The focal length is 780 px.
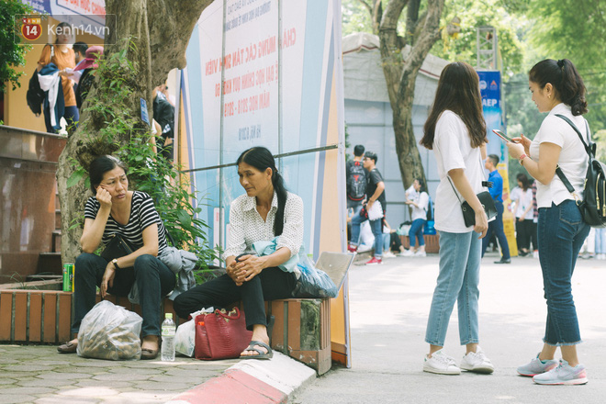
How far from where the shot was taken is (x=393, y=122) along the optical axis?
2027 centimetres

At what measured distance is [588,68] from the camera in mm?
24047

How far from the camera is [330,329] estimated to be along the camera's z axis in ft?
17.2

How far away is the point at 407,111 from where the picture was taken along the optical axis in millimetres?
20000

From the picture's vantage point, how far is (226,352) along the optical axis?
472 cm

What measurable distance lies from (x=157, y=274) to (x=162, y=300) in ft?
1.27

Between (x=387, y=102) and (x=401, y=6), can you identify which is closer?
(x=401, y=6)

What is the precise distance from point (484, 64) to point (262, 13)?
15.1 m

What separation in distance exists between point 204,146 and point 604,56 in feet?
61.7

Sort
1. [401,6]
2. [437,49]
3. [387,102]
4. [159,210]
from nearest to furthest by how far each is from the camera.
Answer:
1. [159,210]
2. [401,6]
3. [387,102]
4. [437,49]

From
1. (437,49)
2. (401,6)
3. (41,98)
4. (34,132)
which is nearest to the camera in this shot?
(34,132)

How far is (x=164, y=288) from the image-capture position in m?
5.17

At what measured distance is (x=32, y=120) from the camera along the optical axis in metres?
13.5

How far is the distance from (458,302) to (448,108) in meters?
1.30

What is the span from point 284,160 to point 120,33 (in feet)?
5.44

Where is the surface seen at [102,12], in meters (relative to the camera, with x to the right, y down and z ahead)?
(-2.74, -2.59, 10.62)

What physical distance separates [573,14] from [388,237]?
10.8m

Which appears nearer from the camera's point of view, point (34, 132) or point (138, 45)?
point (138, 45)

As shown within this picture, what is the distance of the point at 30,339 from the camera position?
537cm

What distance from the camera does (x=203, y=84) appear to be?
26.1 ft

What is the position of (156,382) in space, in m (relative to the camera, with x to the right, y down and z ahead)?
(-0.74, 0.92, 3.95)

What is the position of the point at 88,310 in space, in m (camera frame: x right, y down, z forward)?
(-1.41, 0.71, 5.10)
